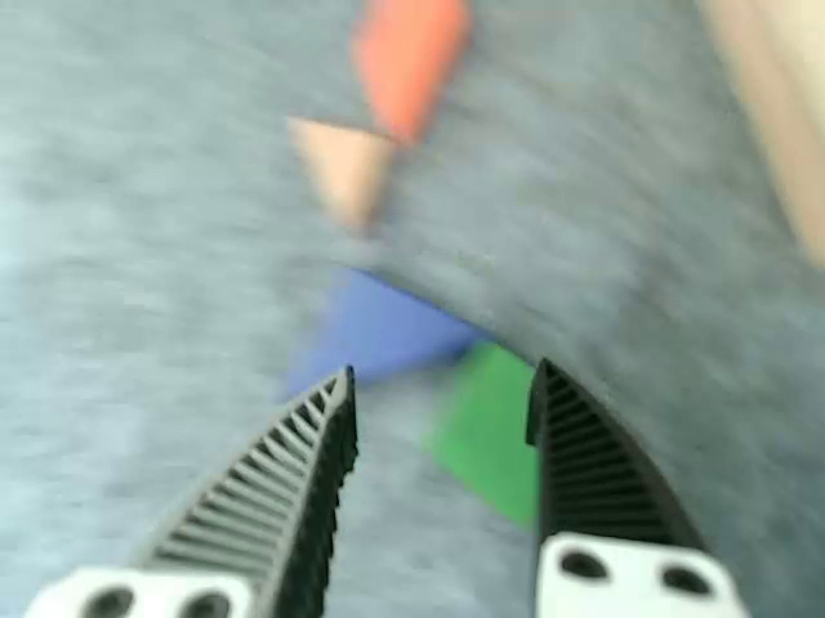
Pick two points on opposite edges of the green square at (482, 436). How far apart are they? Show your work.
Real size: about 3.9 cm
Edge pixels: (482, 345), (482, 498)
Size in pixels = 498 - 345 = 153 px
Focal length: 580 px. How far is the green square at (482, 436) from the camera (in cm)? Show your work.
Depth = focal length * real size / size in pixels = 580 * 3.9 / 153 = 14.8 cm
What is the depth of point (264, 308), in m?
0.19
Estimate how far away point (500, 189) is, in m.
0.17
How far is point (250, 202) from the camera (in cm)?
19.5
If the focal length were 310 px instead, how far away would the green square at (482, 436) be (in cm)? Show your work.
Depth = focal length * real size / size in pixels = 310 * 3.9 / 153 = 7.9 cm
